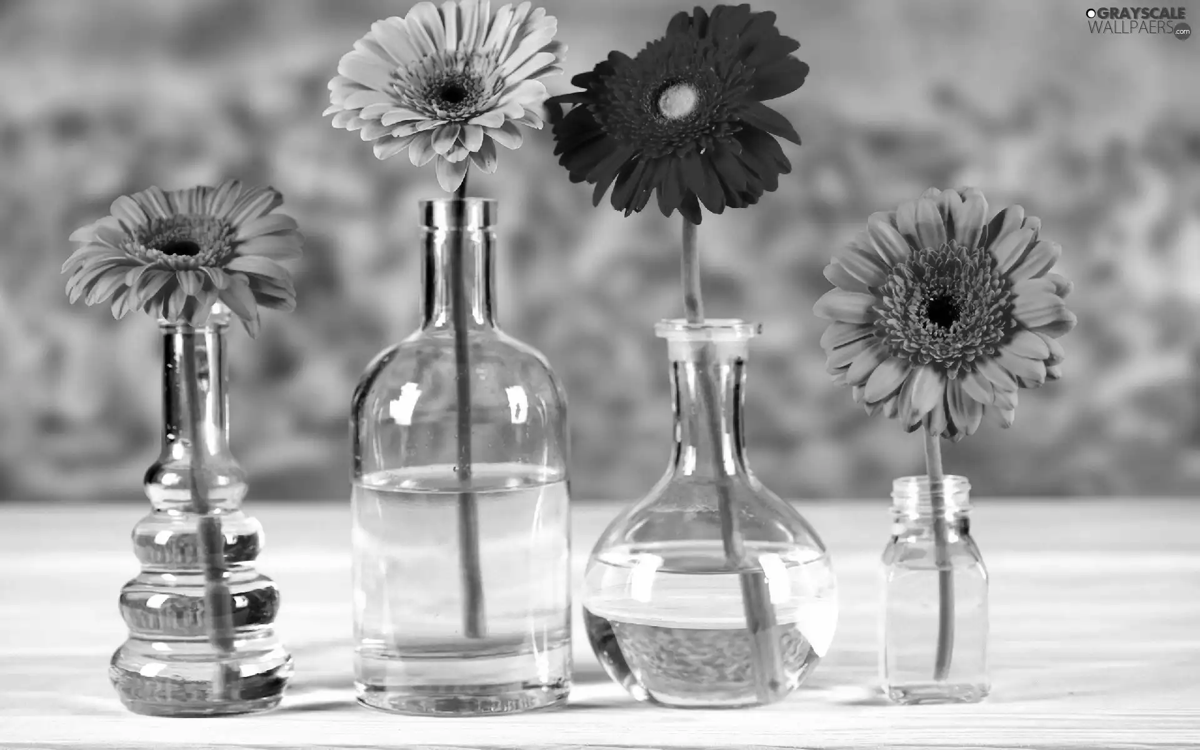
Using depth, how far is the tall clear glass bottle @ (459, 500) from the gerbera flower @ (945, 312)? ~0.21 metres.
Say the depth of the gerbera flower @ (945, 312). ~0.87 metres.
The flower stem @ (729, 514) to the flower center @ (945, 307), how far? ~0.12 metres.
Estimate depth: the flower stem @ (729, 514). ~0.90 metres.
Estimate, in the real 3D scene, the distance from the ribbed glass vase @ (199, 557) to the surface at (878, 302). ~0.29 metres.
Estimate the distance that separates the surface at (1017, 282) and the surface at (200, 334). ~0.33 metres.
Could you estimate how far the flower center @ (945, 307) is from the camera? ~0.87 metres.
